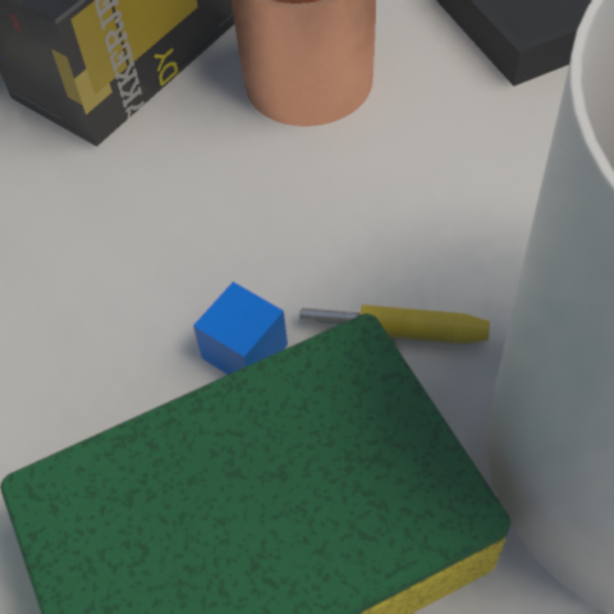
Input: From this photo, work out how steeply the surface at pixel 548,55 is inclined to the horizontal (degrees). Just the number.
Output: 90
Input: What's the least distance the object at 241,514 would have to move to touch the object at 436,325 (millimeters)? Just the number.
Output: 9
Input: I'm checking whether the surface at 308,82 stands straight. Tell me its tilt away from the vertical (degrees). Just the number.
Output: 1
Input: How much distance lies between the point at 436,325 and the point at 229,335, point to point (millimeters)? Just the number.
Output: 59
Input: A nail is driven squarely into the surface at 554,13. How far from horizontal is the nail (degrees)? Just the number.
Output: 90
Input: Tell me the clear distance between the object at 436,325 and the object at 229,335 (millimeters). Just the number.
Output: 7
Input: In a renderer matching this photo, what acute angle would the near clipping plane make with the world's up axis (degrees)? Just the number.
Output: 56
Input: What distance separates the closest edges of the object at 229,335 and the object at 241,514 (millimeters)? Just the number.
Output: 9
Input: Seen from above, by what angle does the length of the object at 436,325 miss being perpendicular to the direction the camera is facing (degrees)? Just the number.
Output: 8
